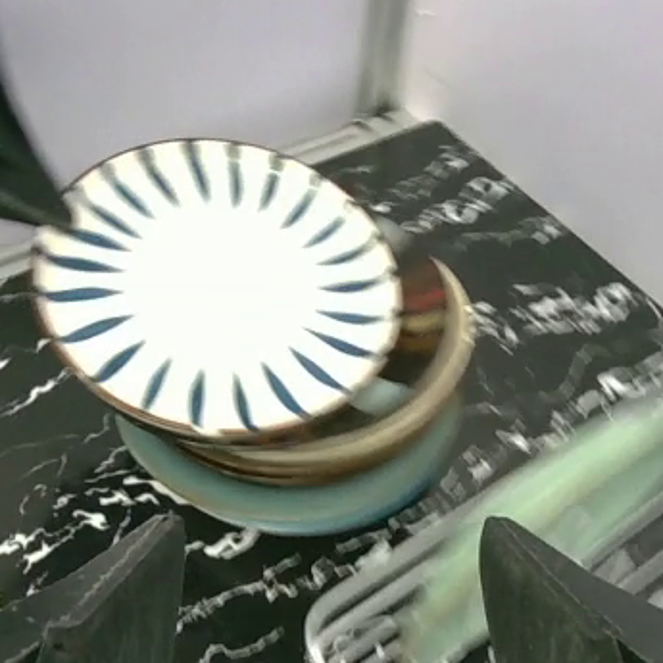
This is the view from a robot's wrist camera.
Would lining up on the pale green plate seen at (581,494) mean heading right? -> Yep
